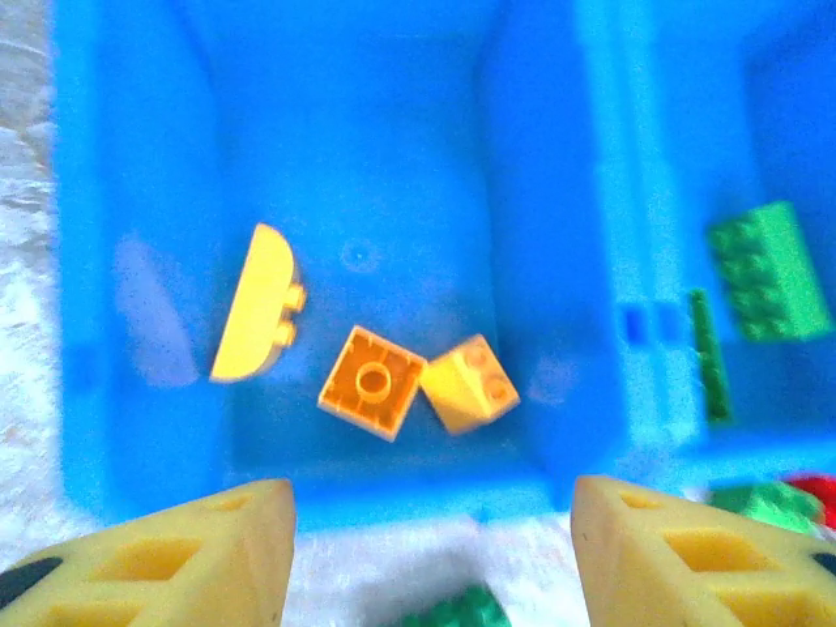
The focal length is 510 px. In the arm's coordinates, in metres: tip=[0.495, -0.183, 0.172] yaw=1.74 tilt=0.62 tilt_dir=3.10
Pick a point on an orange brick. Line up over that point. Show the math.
Orange brick: pixel (370, 388)
Where the gripper would land: (385, 439)
Gap right in the image ≈ -0.008 m
Gap up in the image ≈ 0.023 m
Image right, in the arm's axes = (cos(yaw), sin(yaw)) = (cos(1.74), sin(1.74)) = (-0.168, 0.986)
Image up, in the arm's axes = (-sin(yaw), cos(yaw)) = (-0.986, -0.168)
Move = gap right × image right + gap up × image up = -0.008 × (-0.168, 0.986) + 0.023 × (-0.986, -0.168) = (-0.021, -0.012) m
Target = tip + move = (0.495, -0.183) + (-0.021, -0.012) = (0.474, -0.195) m
Length of the move = √((-0.021)² + (-0.012)²) = 0.024 m
Lined up to begin with (within 0.02 m)? 0.024 ≥ 0.02, so no
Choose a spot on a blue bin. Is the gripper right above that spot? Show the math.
Blue bin: pixel (510, 170)
Where the gripper would land: (385, 439)
Gap right in the image ≈ 0.050 m
Gap up in the image ≈ 0.115 m
Image right, in the arm's axes = (cos(yaw), sin(yaw)) = (cos(1.74), sin(1.74)) = (-0.168, 0.986)
Image up, in the arm's axes = (-sin(yaw), cos(yaw)) = (-0.986, -0.168)
Move = gap right × image right + gap up × image up = 0.050 × (-0.168, 0.986) + 0.115 × (-0.986, -0.168) = (-0.122, 0.030) m
Target = tip + move = (0.495, -0.183) + (-0.122, 0.030) = (0.373, -0.153) m
Length of the move = √((-0.122)² + 0.030²) = 0.126 m
Lined up (within 0.02 m)? 0.126 ≥ 0.02, so no
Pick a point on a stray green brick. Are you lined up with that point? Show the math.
Stray green brick: pixel (767, 273)
Where the gripper would land: (385, 439)
Gap right in the image ≈ 0.177 m
Gap up in the image ≈ 0.076 m
Image right, in the arm's axes = (cos(yaw), sin(yaw)) = (cos(1.74), sin(1.74)) = (-0.168, 0.986)
Image up, in the arm's axes = (-sin(yaw), cos(yaw)) = (-0.986, -0.168)
Move = gap right × image right + gap up × image up = 0.177 × (-0.168, 0.986) + 0.076 × (-0.986, -0.168) = (-0.105, 0.162) m
Target = tip + move = (0.495, -0.183) + (-0.105, 0.162) = (0.390, -0.021) m
Length of the move = √((-0.105)² + 0.162²) = 0.193 m
Lined up (within 0.02 m)? 0.193 ≥ 0.02, so no
